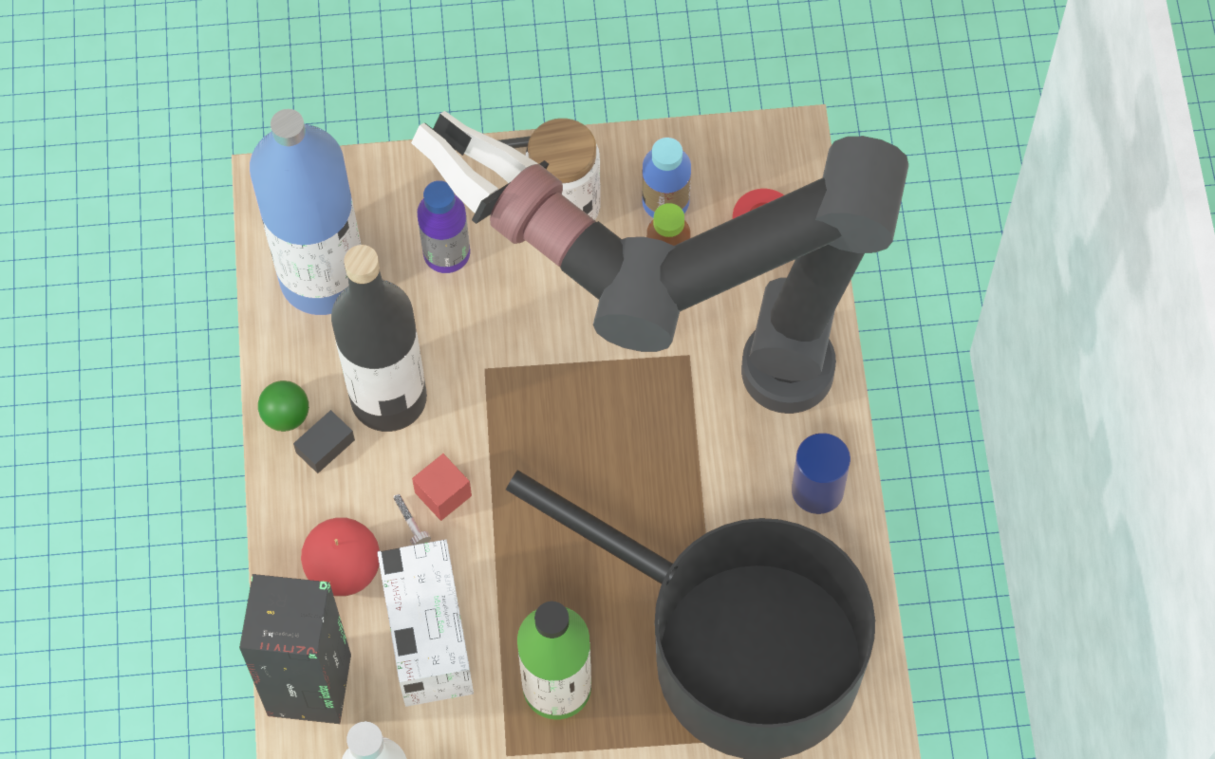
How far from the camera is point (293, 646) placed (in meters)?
2.34

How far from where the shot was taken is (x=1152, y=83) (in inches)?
92.69

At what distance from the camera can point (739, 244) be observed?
2.29 m

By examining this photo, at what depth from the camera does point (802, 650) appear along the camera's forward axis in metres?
2.55

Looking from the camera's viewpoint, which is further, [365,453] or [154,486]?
[154,486]

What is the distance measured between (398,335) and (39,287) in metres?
1.15

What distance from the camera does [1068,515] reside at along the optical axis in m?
2.89

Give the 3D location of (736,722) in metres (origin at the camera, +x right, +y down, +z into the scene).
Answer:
(0.115, 0.306, 2.403)

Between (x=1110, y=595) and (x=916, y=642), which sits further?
(x=916, y=642)

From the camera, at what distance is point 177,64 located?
142.34 inches

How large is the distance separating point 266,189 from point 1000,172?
1.35m

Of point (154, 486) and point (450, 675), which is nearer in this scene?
point (450, 675)

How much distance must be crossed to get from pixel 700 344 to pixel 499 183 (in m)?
0.27

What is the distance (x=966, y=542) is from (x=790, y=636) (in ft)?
2.71

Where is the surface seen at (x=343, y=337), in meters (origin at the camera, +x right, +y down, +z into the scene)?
(-0.243, -0.039, 2.476)

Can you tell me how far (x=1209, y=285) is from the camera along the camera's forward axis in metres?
2.25

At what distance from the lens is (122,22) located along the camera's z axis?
3.64m
